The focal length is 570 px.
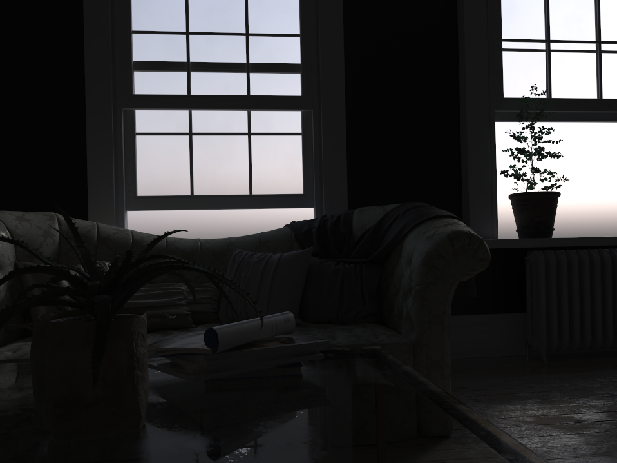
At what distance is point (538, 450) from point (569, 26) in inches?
138

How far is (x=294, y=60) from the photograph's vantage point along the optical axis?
168 inches

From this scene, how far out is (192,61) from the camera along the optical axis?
418cm

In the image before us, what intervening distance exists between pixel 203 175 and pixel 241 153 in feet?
1.05

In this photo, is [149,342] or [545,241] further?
[545,241]

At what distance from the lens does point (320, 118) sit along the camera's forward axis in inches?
168

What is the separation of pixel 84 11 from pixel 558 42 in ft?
11.7

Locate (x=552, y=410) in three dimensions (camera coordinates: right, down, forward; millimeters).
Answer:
(1267, 929, 2931)

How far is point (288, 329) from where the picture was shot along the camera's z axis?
4.70 ft

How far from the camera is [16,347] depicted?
2.65 metres

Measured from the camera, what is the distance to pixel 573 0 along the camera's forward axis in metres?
4.54

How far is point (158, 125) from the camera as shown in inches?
165

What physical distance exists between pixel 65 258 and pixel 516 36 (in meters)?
3.65

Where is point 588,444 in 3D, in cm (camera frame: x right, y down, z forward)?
(120, 91, 242)

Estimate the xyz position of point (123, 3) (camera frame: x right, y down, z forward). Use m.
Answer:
(-1.31, -1.61, 4.11)

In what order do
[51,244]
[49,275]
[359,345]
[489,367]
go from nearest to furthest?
[359,345], [49,275], [51,244], [489,367]

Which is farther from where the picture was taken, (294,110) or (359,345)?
(294,110)

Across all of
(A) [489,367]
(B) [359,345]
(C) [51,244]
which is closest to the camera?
(B) [359,345]

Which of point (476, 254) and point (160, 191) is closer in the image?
point (476, 254)

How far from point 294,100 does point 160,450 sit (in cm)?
361

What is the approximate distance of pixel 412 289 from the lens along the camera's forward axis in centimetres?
279

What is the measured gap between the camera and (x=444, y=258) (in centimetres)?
270

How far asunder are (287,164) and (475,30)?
5.77 feet
